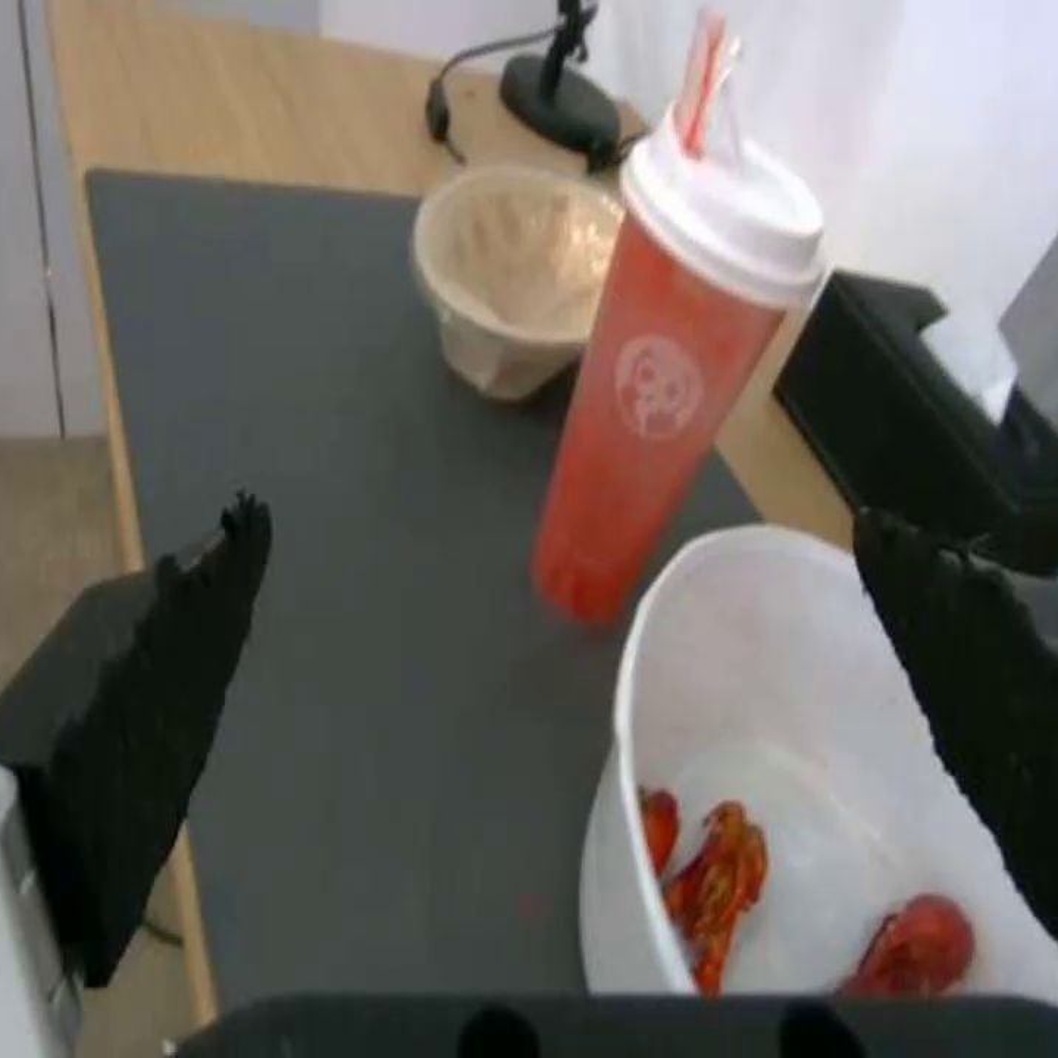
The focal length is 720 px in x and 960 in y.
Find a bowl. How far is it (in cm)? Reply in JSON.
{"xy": [515, 240], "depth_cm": 53.4}
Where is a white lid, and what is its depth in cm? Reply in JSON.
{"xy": [739, 222], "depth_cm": 27.1}
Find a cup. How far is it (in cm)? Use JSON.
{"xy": [714, 259], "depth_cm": 27.3}
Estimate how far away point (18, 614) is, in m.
1.086
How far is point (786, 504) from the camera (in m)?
0.548
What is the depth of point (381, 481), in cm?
41.5
